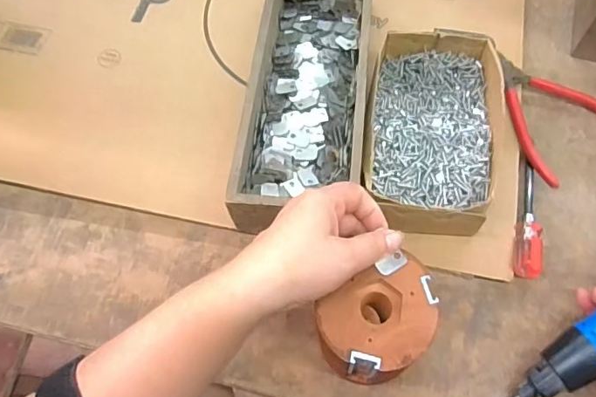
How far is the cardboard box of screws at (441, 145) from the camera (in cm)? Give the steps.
Edge pixels: (444, 31), (422, 233)
True size ~ 18.2 cm
Size in the image = sqrt((444 - 422)**2 + (233 - 31)**2) = 203 px
Focal length ~ 500 px
Depth = focal length * true size / size in the image = 500 * 18.2 / 203 = 44.8 cm
